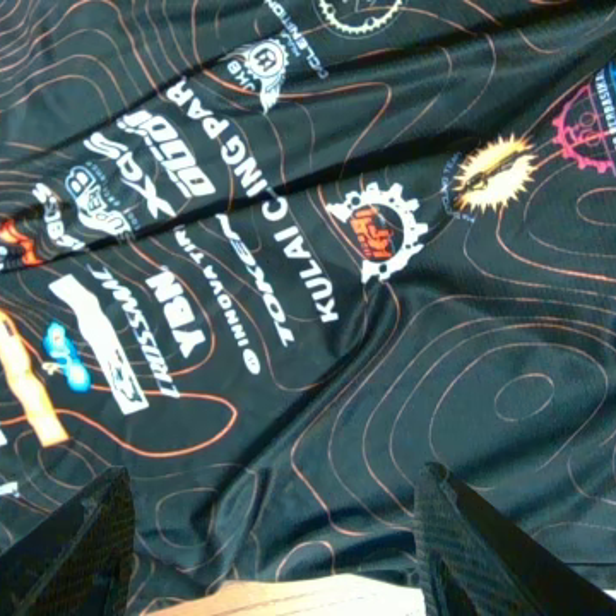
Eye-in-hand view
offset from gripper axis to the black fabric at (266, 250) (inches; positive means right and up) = -0.1, -0.9
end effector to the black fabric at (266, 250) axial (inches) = 8.0
